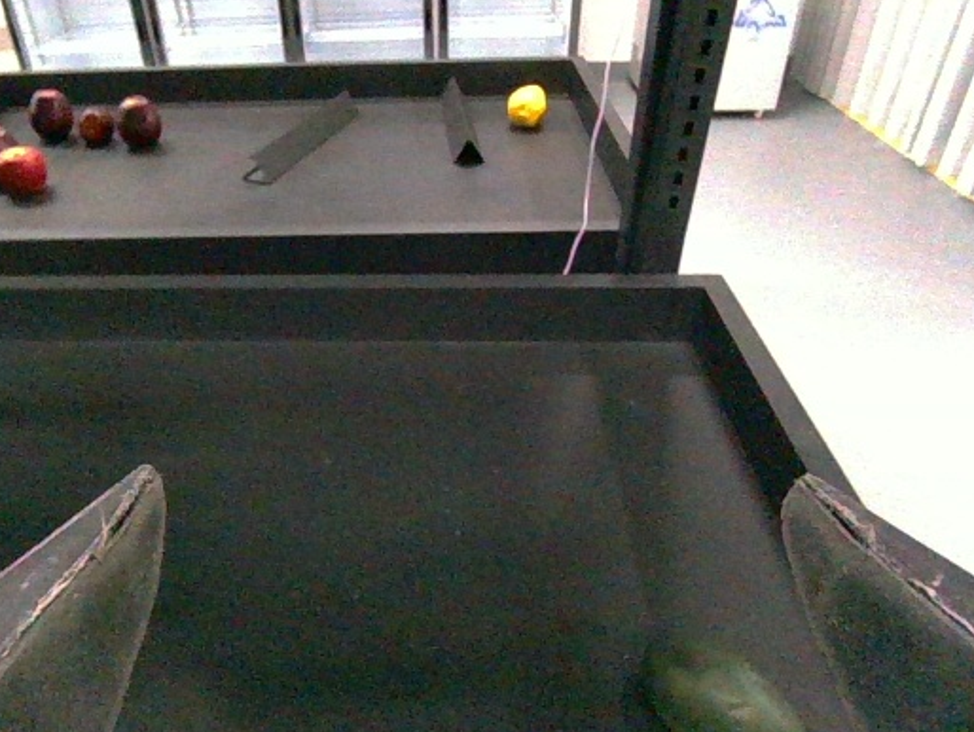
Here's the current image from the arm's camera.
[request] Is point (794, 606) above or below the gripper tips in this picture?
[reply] below
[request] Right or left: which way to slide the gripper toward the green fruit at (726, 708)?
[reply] right
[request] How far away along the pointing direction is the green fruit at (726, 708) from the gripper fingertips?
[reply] 7.4 inches
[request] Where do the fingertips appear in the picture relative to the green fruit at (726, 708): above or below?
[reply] above
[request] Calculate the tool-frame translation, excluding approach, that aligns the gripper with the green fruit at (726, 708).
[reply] right by 6.8 inches, down by 13.2 inches
